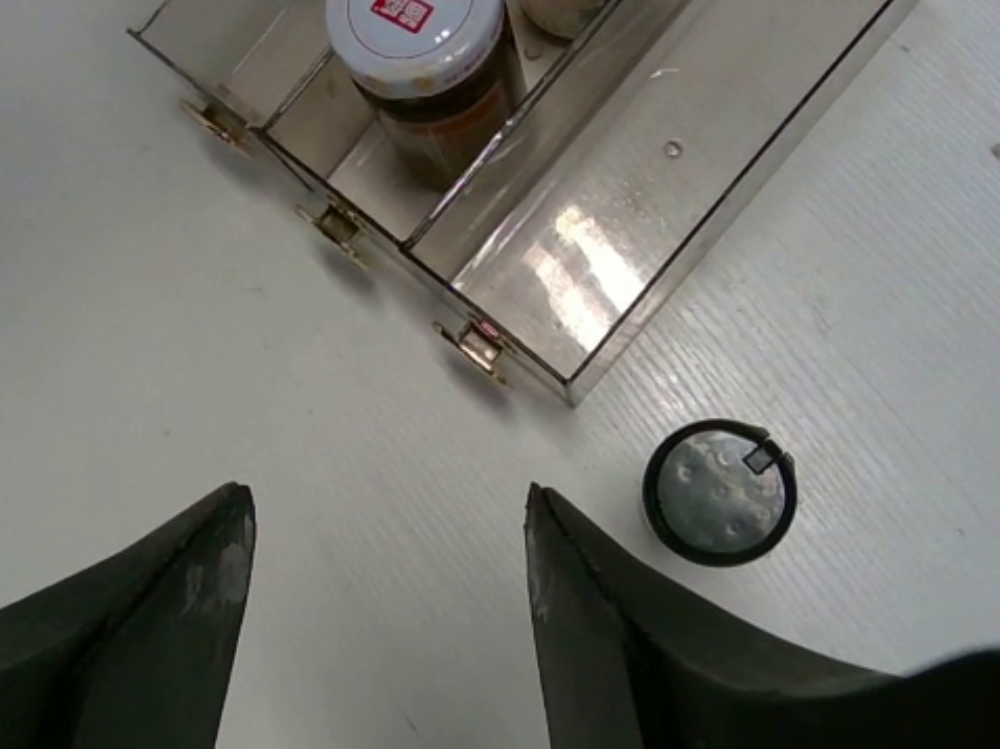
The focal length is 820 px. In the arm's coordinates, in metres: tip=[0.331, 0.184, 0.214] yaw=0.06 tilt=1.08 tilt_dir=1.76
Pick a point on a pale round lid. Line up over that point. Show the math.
Pale round lid: pixel (415, 13)
Going straight down, the gripper lands at: (514, 538)
Error right in the picture ≈ -0.020 m
Error up in the picture ≈ 0.170 m
Picture right, in the arm's axes = (cos(yaw), sin(yaw)) = (cos(0.06), sin(0.06)) = (0.998, 0.060)
Picture up, in the arm's axes = (-sin(yaw), cos(yaw)) = (-0.060, 0.998)
Move = error right × picture right + error up × picture up = -0.020 × (0.998, 0.060) + 0.170 × (-0.060, 0.998) = (-0.030, 0.168) m
Target = tip + move = (0.331, 0.184) + (-0.030, 0.168) = (0.301, 0.352) m
Length of the move = √((-0.030)² + 0.168²) = 0.171 m
Lined up already (within 0.02 m)? 0.171 ≥ 0.02, so no
